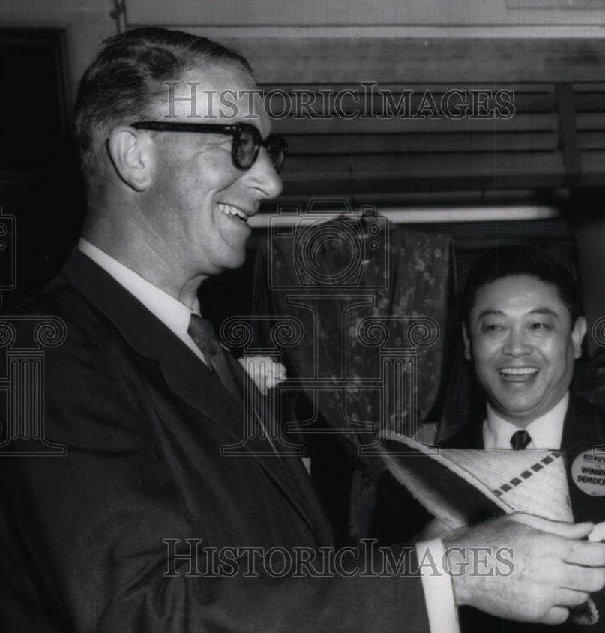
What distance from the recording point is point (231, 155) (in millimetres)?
2505

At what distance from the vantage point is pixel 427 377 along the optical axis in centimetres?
261

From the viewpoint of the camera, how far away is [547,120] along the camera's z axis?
269 centimetres

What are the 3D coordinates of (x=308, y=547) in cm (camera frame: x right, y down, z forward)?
(1, 58, 242)

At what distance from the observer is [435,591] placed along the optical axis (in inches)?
84.8

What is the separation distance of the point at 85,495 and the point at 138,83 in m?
1.05

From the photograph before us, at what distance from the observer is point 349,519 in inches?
100

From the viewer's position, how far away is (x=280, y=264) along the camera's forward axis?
2.65m

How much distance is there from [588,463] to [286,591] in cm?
93

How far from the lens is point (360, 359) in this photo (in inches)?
103

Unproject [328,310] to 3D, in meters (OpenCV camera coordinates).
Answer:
(0.07, -0.02, 2.64)

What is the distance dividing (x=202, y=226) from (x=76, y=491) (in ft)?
2.42

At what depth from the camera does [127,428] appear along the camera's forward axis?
2.23 m

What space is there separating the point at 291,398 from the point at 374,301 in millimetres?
345

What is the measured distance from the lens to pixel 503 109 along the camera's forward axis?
270cm

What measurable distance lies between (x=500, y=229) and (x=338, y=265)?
0.45 meters

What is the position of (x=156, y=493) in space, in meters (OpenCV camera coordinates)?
(-0.33, 0.40, 2.20)

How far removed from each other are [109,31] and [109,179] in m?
0.45
